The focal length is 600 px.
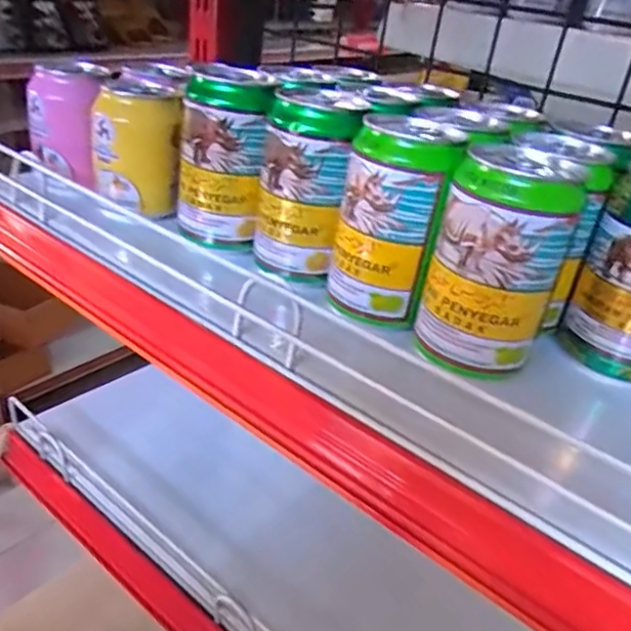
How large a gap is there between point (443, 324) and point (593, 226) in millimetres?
107

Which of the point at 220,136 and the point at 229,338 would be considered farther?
the point at 220,136

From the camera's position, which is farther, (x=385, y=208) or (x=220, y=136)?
(x=220, y=136)

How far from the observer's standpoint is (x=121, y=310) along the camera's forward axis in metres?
0.386

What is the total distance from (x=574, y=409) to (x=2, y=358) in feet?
4.064

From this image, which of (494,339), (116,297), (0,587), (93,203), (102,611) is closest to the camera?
(494,339)

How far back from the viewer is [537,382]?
0.376 metres

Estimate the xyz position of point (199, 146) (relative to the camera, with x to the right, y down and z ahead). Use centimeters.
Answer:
(-7.4, -10.7, 38.6)

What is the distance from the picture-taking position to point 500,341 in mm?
307

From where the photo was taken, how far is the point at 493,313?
0.987ft

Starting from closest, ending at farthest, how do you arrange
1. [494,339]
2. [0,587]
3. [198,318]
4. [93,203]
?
[494,339] → [198,318] → [93,203] → [0,587]

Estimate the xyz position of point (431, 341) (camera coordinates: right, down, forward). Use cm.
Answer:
(6.2, 1.4, 32.5)

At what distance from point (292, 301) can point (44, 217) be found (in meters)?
0.230

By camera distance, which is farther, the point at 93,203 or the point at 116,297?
the point at 93,203

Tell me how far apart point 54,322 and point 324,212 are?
1264 mm

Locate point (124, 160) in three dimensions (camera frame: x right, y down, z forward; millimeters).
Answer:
(-138, -112, 437)

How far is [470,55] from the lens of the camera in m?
0.527

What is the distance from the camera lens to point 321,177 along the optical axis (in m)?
0.355

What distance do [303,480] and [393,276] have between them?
0.315 meters

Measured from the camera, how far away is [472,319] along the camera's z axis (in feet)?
1.003

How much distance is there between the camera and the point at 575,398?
372 millimetres

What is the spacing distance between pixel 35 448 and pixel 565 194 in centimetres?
53.0

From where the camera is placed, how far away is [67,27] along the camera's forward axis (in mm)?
1290
